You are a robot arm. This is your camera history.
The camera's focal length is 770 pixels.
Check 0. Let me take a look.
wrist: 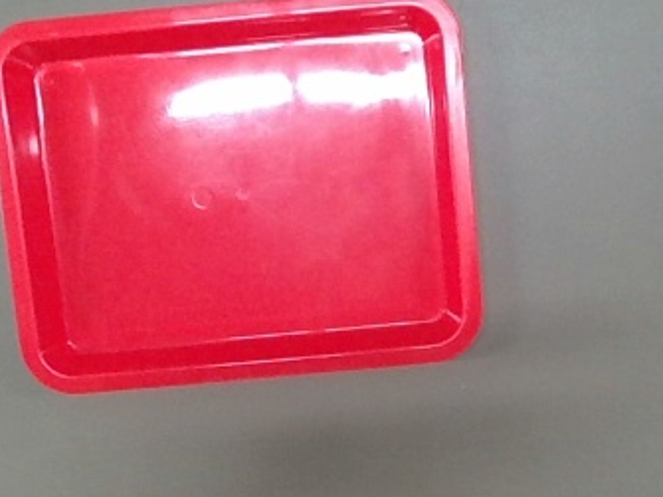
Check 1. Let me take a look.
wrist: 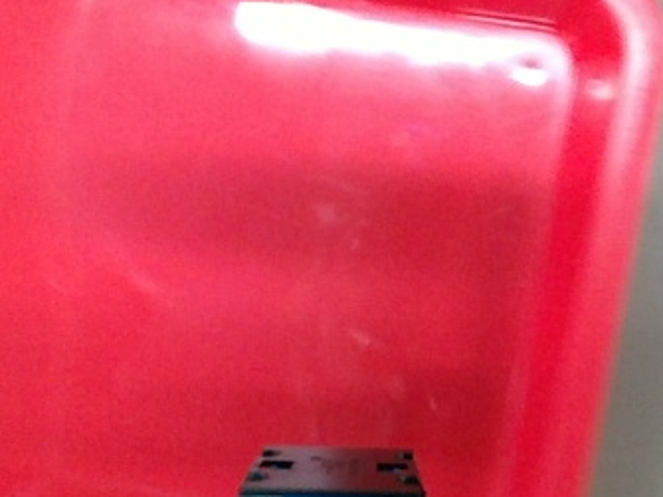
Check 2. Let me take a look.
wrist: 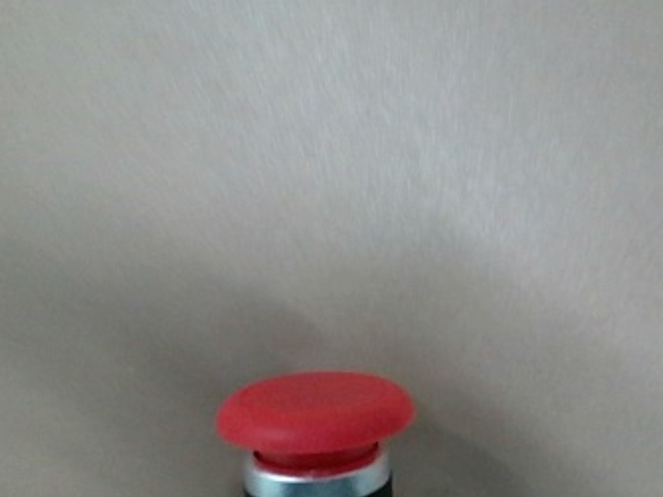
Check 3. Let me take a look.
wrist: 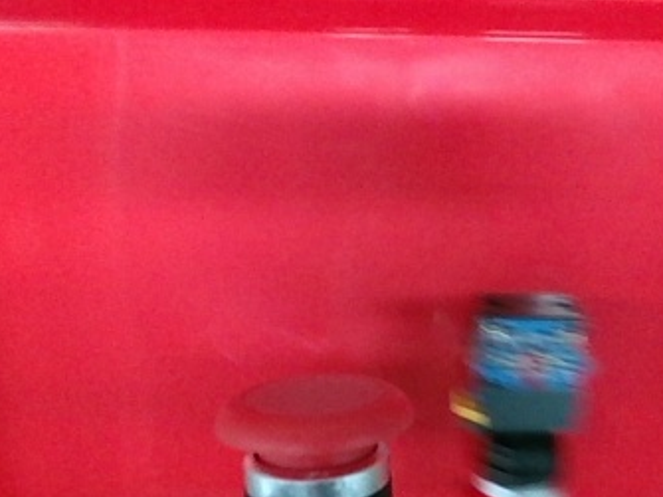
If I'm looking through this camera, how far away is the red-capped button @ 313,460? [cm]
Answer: ~13.7cm
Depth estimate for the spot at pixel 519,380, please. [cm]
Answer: ~24.1cm
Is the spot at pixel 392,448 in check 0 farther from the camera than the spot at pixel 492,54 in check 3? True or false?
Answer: true
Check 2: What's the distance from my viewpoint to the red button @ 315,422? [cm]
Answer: ~13.5cm
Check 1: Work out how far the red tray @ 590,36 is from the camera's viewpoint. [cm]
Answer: ~24.0cm
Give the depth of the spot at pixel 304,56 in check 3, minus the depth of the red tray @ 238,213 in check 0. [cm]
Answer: -32.1cm
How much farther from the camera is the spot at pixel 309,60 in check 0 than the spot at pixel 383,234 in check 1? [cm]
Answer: 28.8cm
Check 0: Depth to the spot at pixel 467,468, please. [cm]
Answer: ~58.2cm
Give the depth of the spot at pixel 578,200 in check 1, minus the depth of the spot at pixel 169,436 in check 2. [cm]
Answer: 6.3cm
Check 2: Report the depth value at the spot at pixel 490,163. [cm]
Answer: ~17.9cm
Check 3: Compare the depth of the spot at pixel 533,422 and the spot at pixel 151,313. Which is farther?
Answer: the spot at pixel 151,313
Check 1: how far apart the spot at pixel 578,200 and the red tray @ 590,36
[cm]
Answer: ~5.2cm
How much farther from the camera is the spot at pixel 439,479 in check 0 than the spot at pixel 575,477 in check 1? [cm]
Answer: 33.2cm
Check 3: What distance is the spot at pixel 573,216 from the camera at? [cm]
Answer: ~25.4cm
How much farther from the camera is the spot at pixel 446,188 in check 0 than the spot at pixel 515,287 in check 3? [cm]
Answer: 28.8cm
